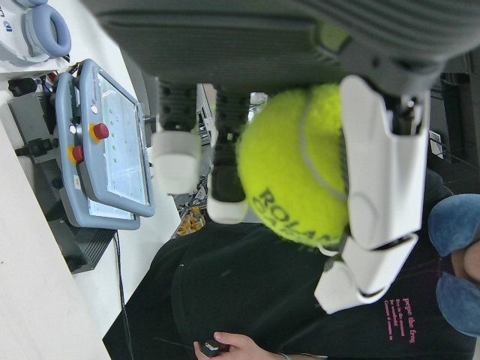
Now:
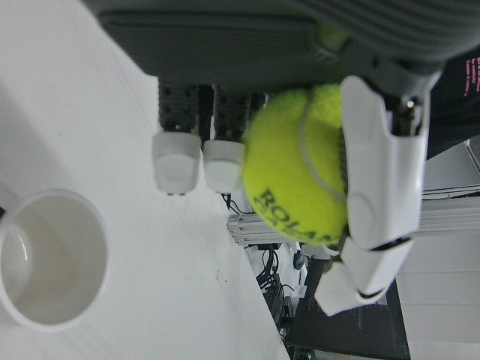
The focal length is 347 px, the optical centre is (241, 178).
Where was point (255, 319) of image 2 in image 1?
out of view
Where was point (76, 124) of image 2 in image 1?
out of view
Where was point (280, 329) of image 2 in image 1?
out of view
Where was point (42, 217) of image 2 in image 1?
out of view
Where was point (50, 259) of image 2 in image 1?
out of view
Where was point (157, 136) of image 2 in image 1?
moved
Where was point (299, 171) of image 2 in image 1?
moved
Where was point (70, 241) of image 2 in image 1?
out of view
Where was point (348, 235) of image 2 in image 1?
on the gripper
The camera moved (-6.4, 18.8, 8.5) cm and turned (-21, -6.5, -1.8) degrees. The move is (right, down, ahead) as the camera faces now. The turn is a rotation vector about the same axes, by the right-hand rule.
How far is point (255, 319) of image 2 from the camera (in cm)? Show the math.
Same point in image 1: out of view, so can't triangulate
Depth: about 78.3 cm
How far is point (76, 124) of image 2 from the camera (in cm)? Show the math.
Same point in image 1: out of view, so can't triangulate
Depth: about 36.8 cm
